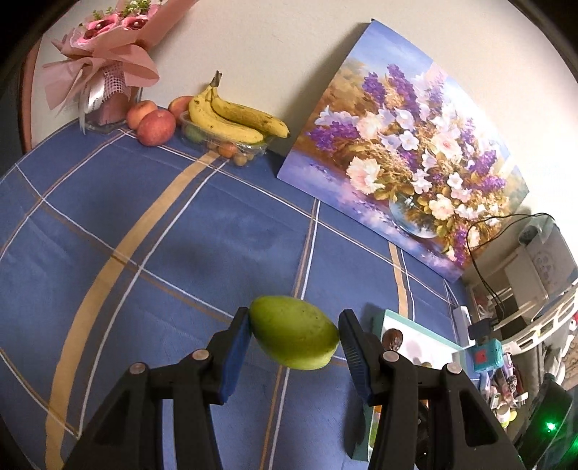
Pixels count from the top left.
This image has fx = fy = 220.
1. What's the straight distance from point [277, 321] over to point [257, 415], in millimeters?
159 mm.
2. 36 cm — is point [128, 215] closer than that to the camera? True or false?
True.
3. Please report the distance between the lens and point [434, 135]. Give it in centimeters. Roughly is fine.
32 cm.
